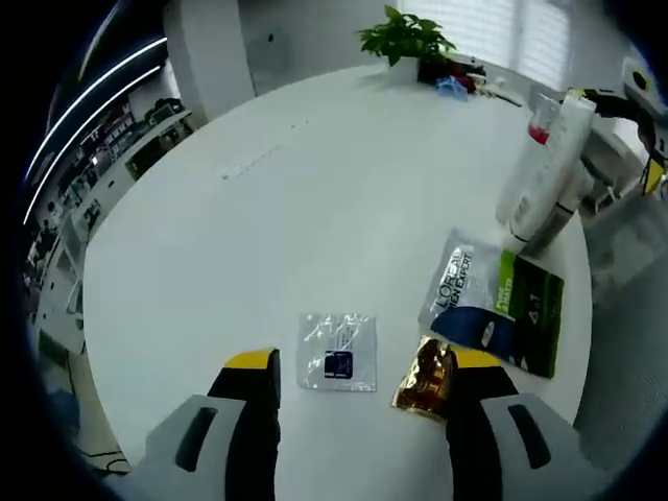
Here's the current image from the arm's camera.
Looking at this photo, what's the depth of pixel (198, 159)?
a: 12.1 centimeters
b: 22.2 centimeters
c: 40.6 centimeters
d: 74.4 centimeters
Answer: c
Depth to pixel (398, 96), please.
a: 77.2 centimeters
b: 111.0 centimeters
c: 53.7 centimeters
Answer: c
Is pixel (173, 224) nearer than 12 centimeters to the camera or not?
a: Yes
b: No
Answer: b
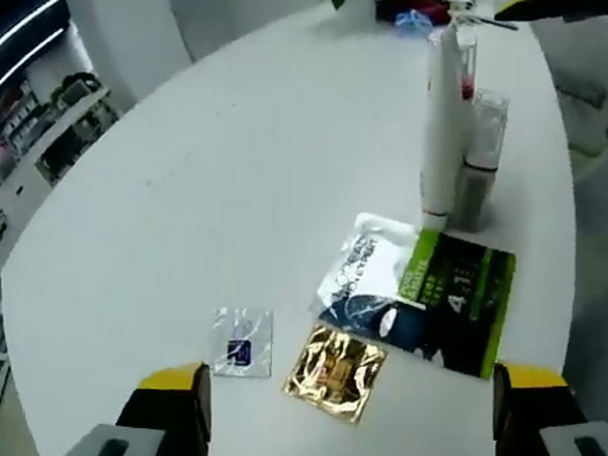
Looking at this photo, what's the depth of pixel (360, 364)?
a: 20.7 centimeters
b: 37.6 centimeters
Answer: a
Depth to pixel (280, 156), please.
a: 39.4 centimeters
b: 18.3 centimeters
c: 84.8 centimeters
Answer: a
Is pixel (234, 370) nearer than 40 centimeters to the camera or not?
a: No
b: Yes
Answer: b
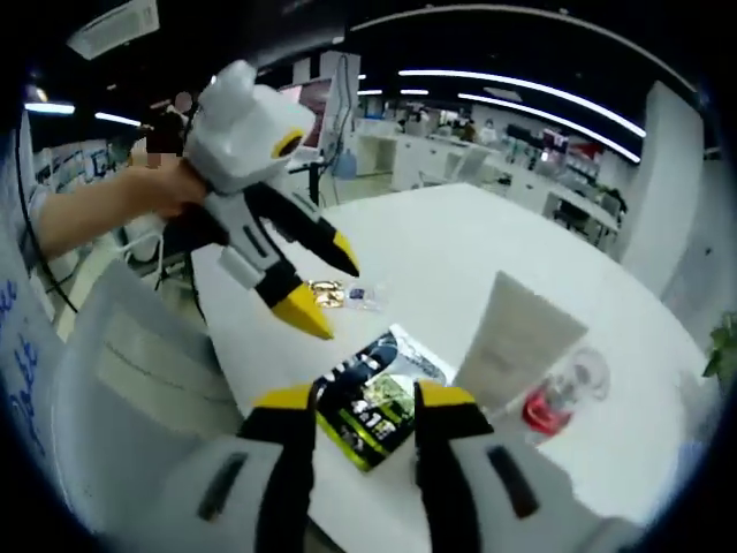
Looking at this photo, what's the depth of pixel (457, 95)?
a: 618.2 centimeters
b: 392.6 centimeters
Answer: b
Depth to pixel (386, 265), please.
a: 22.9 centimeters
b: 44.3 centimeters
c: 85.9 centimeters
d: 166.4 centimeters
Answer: b
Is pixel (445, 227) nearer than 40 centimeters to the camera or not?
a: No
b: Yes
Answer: a
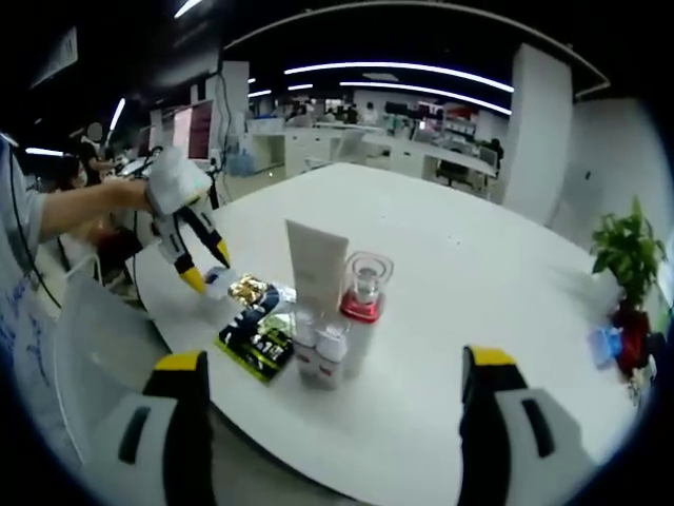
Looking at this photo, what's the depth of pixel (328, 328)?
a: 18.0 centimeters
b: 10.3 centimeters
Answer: a
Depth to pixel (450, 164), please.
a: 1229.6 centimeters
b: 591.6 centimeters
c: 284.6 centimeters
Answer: c
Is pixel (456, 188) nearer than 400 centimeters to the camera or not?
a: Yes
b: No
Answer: a
